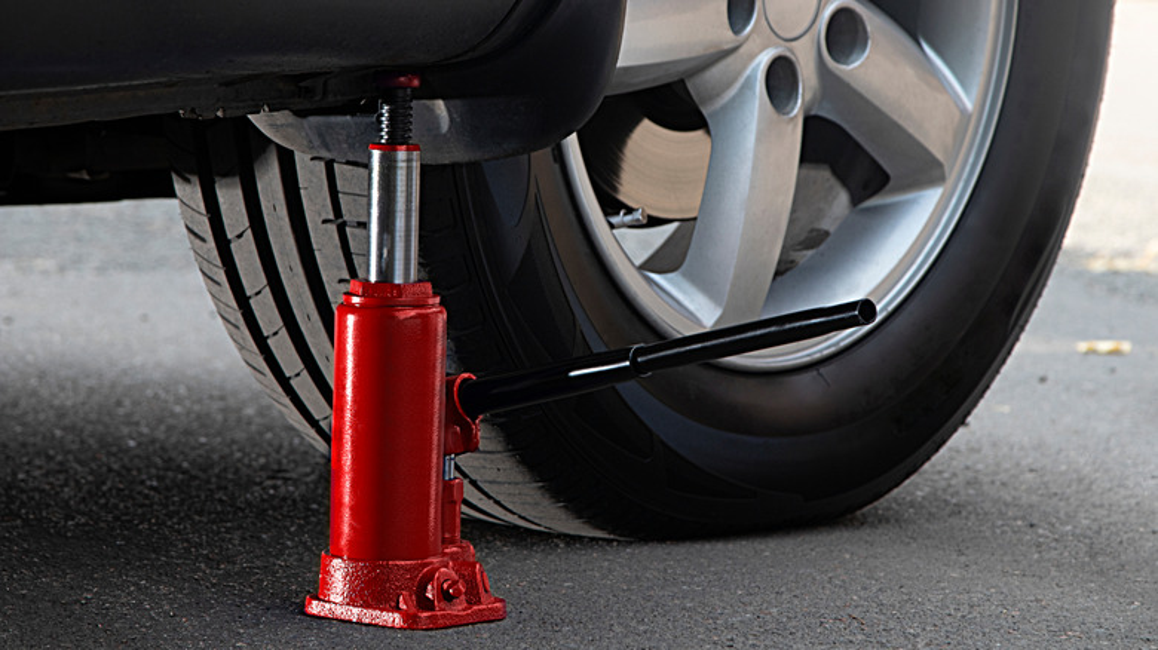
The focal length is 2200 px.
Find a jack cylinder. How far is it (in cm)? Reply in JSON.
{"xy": [389, 423], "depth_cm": 110.7}
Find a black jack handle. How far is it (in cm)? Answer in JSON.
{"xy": [653, 359], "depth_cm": 112.3}
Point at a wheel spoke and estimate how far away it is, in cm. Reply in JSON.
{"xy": [741, 195], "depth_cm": 136.7}
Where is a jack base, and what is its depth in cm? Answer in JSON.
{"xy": [407, 591], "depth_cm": 112.1}
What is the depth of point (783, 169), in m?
1.37
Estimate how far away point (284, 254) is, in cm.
128.6
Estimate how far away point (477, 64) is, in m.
1.06
